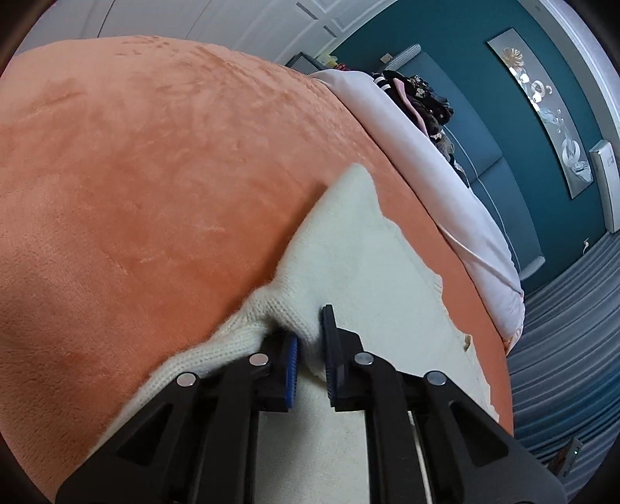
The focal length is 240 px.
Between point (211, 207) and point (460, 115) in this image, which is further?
point (460, 115)

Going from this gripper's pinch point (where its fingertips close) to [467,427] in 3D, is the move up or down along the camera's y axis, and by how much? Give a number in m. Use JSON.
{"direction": "down", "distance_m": 0.019}

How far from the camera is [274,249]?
0.498 ft

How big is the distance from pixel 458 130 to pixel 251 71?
1.435 metres

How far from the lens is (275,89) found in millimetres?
314

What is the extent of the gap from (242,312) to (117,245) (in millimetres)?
67

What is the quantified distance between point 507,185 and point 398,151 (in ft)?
4.186

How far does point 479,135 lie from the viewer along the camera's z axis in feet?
3.686

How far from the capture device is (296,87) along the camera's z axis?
39.8 cm

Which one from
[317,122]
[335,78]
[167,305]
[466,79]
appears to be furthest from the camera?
[466,79]

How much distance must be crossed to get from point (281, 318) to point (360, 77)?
799 millimetres

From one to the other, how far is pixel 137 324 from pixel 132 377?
0.073 ft

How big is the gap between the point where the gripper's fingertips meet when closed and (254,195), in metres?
0.092

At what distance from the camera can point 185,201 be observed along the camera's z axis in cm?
12.1

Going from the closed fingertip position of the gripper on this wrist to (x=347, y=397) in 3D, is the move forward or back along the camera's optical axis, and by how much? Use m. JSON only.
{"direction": "back", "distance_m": 0.063}

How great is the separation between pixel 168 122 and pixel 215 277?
0.126 m

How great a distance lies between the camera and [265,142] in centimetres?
20.8

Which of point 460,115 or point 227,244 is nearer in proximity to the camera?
point 227,244

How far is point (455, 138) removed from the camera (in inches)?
46.46

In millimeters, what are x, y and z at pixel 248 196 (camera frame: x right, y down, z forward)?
(-42, -40, 159)

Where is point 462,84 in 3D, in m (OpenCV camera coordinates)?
(0.997, -1.102, 1.011)

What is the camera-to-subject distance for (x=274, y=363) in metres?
0.081

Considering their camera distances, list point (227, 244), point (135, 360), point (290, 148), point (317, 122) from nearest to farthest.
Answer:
point (135, 360) → point (227, 244) → point (290, 148) → point (317, 122)

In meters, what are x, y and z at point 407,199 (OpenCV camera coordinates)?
(0.238, -0.133, 0.536)

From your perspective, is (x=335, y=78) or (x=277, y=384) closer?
(x=277, y=384)

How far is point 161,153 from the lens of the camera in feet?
0.399

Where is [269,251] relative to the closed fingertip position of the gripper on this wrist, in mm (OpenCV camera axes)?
(-24, -37, 18)
